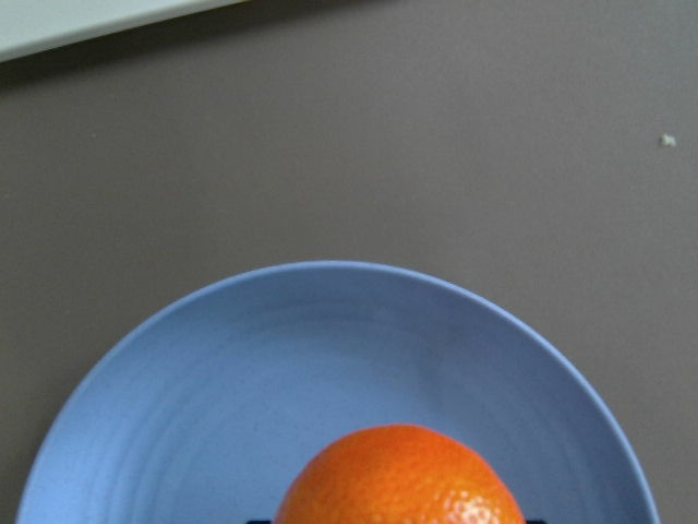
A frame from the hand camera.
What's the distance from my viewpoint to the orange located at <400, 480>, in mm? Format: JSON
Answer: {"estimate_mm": 121}
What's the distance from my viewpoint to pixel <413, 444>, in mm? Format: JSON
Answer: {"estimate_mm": 131}
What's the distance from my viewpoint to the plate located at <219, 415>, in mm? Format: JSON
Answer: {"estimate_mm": 199}
